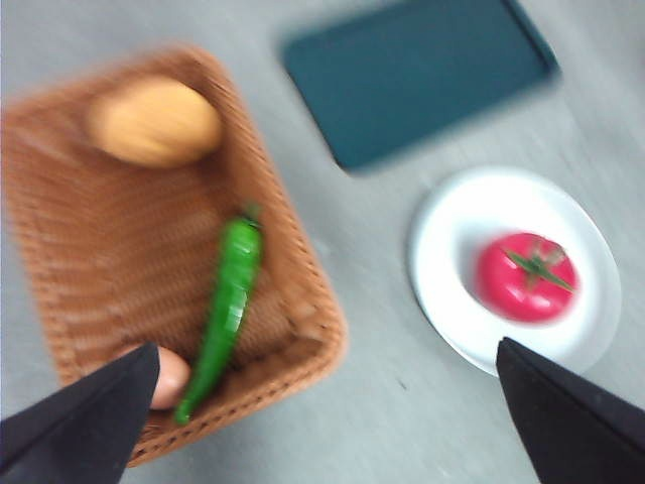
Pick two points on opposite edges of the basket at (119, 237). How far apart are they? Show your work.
Physical size ≈ 29.9 cm
Opposite edges: (78, 81), (235, 421)
Apparent size = √((235 − 78)² + (421 − 81)²) = 374 px
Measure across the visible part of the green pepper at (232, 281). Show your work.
Physical size ≈ 15.1 cm
Opposite edges: (200, 402), (250, 215)
Apparent size = √((250 − 200)² + (402 − 215)²) = 194 px
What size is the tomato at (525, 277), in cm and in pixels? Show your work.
Physical size ≈ 7.1 cm
Opposite edges: (510, 318), (541, 237)
Apparent size = √((541 − 510)² + (318 − 237)²) = 87 px
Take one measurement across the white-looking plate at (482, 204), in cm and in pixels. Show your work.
Physical size ≈ 19.0 cm
Opposite edges: (411, 274), (616, 267)
Apparent size = √((616 − 411)² + (274 − 267)²) = 205 px
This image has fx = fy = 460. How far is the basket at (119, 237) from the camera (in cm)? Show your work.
Depth = focal length × physical size / apparent size = 460 × 29.9 / 374 = 36.8 cm
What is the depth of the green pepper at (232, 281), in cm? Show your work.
Depth = focal length × physical size / apparent size = 460 × 15.1 / 194 = 35.8 cm
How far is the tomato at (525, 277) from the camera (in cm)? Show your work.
Depth = focal length × physical size / apparent size = 460 × 7.1 / 87 = 37.5 cm
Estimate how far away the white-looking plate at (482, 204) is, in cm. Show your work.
Depth = focal length × physical size / apparent size = 460 × 19.0 / 205 = 42.6 cm
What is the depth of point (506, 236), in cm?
38.5
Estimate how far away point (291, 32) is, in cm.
48.8
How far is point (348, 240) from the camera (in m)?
0.43
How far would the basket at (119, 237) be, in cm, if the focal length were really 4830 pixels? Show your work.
Depth = focal length × physical size / apparent size = 4830 × 29.9 / 374 = 386.1 cm
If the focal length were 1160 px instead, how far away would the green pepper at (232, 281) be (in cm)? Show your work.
Depth = focal length × physical size / apparent size = 1160 × 15.1 / 194 = 90.3 cm
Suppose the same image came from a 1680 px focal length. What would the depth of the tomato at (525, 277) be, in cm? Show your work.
Depth = focal length × physical size / apparent size = 1680 × 7.1 / 87 = 137.1 cm
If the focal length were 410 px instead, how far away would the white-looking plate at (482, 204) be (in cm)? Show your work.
Depth = focal length × physical size / apparent size = 410 × 19.0 / 205 = 38.0 cm
